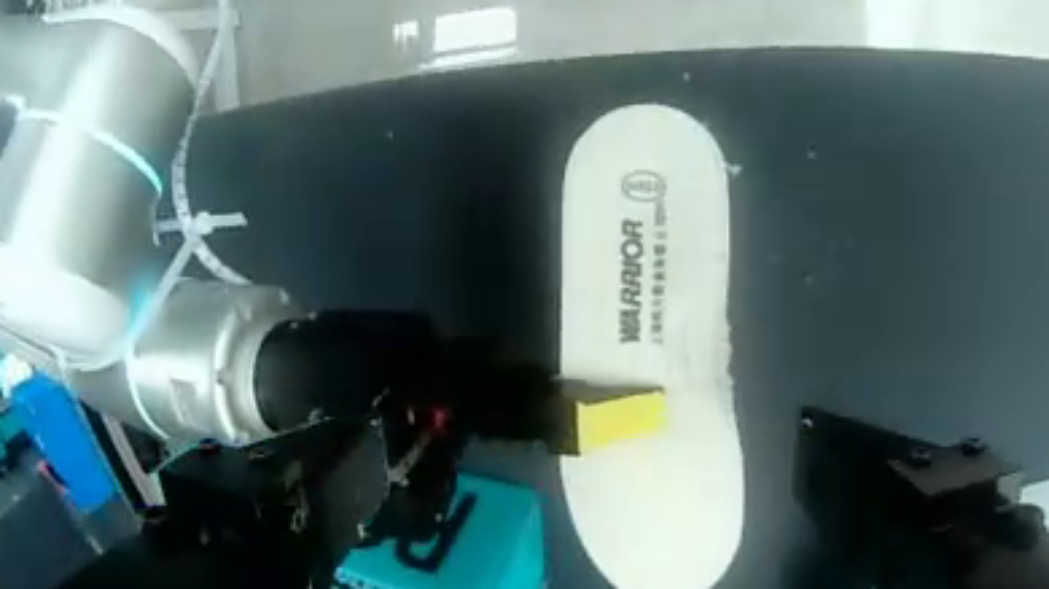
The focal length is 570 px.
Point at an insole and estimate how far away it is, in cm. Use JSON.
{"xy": [657, 498], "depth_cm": 23.9}
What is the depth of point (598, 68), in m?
0.377
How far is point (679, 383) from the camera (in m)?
0.229
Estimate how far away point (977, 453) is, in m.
0.067
